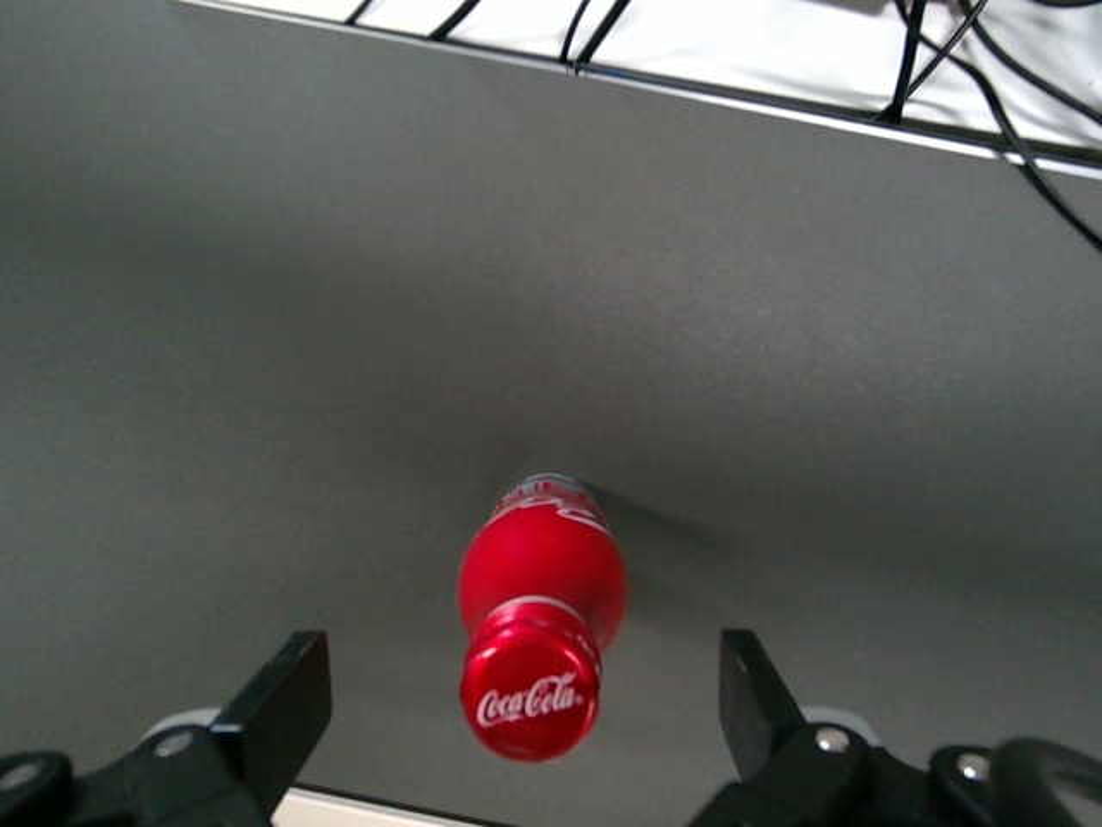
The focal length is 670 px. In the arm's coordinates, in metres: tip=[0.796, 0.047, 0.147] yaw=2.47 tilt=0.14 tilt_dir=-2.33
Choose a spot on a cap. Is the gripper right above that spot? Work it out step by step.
Cap: at (529, 688)
Where the gripper would land: (517, 642)
Offset right in the image ≈ 0.004 m
Offset up in the image ≈ -0.005 m
Image right, in the arm's axes = (cos(yaw), sin(yaw)) = (cos(2.47), sin(2.47)) = (-0.783, 0.622)
Image up, in the arm's axes = (-sin(yaw), cos(yaw)) = (-0.622, -0.783)
Move = offset right × image right + offset up × image up = 0.004 × (-0.783, 0.622) + (-0.005) × (-0.622, -0.783) = (0.000, 0.006) m
Goal = tip + move = (0.796, 0.047) + (0.000, 0.006) = (0.796, 0.053) m
Distance to move = √(0.000² + 0.006²) = 0.006 m
Lined up (within 0.02 m)? 0.006 < 0.02, so yes
